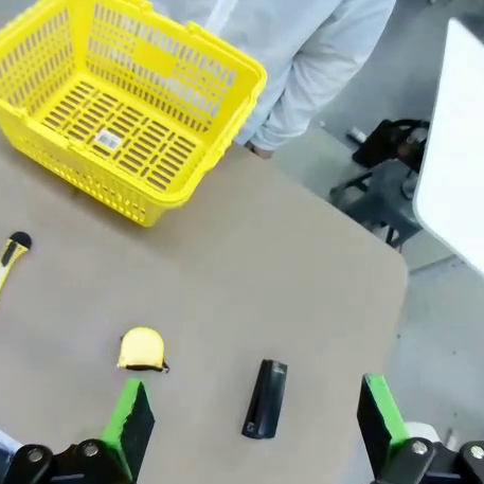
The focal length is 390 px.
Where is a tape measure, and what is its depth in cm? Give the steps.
Position in the image: (142, 350)
Edges: (119, 347), (163, 349)
Apparent size = √((163 - 119)² + (349 - 347)²) = 44 px
Actual size ≈ 5.9 cm
Distance from the camera = focal length · actual size / apparent size = 390 · 5.9 / 44 = 52.3 cm
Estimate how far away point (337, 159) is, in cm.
197.4
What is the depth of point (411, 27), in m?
2.803
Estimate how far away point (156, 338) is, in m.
0.502
